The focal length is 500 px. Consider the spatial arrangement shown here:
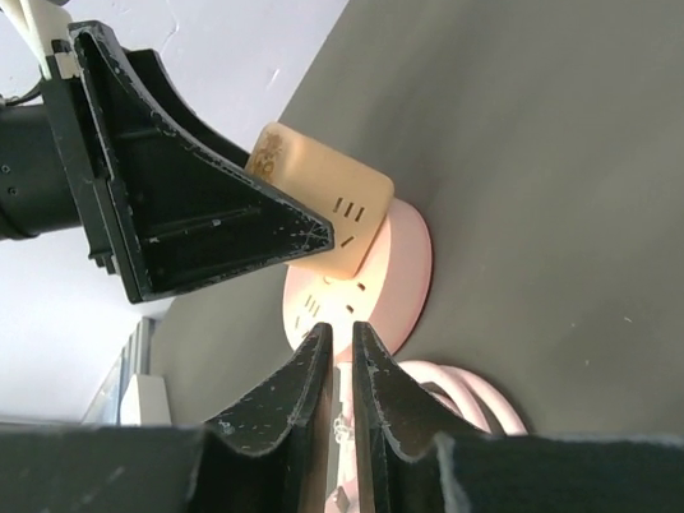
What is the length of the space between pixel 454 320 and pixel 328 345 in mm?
120

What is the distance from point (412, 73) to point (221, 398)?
0.956ft

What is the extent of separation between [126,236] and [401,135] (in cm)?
18.3

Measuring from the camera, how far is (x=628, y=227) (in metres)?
0.17

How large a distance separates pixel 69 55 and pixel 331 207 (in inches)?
4.64

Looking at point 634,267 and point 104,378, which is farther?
point 104,378

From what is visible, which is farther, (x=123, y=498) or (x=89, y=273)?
(x=89, y=273)

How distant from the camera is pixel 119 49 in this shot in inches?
7.10

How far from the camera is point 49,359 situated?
29.40 inches

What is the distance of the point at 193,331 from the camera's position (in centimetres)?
52.0

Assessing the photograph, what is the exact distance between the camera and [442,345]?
230 mm

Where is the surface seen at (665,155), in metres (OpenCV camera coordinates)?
(0.113, -0.035, 0.170)

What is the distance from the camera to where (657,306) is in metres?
0.16

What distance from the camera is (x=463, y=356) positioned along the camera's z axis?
0.22 m

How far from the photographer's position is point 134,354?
0.69 meters

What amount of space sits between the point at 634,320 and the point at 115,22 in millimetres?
505

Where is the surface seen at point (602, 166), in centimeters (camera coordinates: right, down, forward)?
(10.1, -3.5, 18.9)

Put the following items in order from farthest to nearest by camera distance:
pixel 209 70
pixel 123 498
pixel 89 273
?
pixel 89 273, pixel 209 70, pixel 123 498

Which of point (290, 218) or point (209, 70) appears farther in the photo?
point (209, 70)

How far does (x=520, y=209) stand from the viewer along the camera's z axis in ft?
0.71

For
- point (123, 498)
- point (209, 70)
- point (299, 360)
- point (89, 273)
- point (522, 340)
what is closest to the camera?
point (123, 498)

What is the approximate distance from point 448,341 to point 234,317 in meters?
0.26

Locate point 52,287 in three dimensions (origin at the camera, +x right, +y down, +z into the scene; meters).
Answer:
(-0.380, 0.041, 0.662)
